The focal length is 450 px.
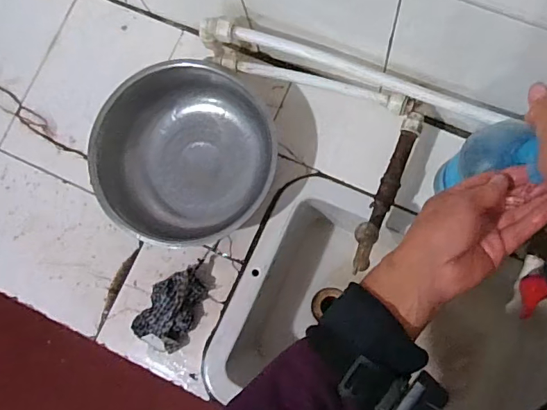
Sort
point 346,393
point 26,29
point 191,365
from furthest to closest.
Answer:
point 26,29 → point 191,365 → point 346,393

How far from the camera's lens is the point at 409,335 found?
371mm

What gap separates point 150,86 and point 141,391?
0.477m

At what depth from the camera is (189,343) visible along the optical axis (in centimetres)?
70.0

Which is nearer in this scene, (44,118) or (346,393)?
(346,393)

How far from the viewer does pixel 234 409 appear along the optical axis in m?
0.375

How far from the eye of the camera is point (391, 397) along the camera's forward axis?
36.6 cm

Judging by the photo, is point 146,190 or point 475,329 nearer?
point 146,190

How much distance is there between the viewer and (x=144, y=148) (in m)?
0.735

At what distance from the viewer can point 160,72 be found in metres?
0.721

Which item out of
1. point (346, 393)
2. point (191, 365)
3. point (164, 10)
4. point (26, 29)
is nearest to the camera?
point (346, 393)

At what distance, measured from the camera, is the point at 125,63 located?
0.810 m

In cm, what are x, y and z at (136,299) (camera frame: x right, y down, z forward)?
(-21.8, 15.2, 73.1)

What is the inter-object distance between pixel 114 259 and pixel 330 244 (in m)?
0.385

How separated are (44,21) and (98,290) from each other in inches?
19.30

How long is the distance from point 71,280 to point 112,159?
214 mm

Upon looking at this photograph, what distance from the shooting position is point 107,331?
2.395ft

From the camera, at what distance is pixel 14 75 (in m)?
0.845

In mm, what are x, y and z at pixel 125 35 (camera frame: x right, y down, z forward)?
(-255, -293, 811)

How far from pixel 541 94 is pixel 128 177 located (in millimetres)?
575

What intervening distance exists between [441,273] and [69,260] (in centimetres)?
61.8

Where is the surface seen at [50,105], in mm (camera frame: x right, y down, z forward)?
(-391, -175, 828)

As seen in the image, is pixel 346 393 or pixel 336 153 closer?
pixel 346 393
